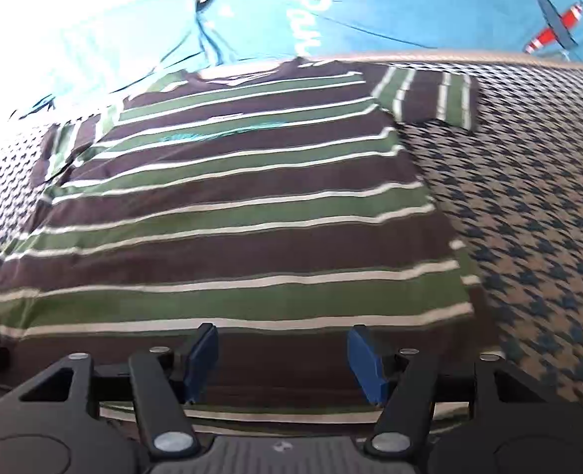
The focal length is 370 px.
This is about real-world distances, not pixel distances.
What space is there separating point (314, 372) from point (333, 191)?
0.146m

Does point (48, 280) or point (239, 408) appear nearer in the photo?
point (239, 408)

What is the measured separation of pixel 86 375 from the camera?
0.239ft

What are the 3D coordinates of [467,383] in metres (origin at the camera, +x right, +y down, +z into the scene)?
(0.042, 0.035, 0.077)

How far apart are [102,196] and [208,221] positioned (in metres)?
0.137

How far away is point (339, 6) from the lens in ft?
1.634

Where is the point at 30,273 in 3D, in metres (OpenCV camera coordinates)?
(-0.212, 0.028, 0.247)

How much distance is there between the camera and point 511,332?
170 mm

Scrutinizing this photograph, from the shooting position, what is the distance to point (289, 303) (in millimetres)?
202

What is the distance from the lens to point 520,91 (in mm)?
396

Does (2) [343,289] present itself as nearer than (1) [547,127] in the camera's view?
Yes

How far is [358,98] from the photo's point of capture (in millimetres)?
394

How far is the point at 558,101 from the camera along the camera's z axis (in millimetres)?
368

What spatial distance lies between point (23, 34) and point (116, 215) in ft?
3.227

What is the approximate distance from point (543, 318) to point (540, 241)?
0.205 ft

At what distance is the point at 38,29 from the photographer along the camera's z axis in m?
0.790

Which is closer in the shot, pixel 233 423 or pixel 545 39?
pixel 233 423
